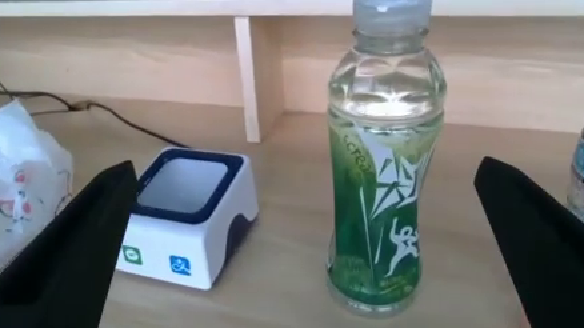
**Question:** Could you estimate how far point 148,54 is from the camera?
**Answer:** about 643 millimetres

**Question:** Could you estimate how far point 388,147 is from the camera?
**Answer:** about 231 millimetres

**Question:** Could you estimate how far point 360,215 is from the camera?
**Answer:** about 261 millimetres

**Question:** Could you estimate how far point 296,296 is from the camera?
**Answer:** about 318 millimetres

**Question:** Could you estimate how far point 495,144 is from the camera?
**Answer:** about 484 millimetres

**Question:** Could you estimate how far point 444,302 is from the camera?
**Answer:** about 306 millimetres

